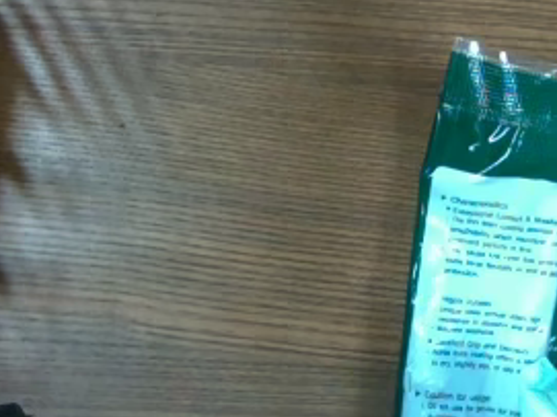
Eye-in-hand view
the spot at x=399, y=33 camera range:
24 centimeters
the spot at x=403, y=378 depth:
22 centimeters
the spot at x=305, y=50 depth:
25 centimeters
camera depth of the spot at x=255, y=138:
25 centimeters
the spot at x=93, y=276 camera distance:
25 centimeters
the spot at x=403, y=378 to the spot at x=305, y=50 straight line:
12 centimeters
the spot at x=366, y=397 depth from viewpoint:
24 centimeters
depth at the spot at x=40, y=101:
26 centimeters
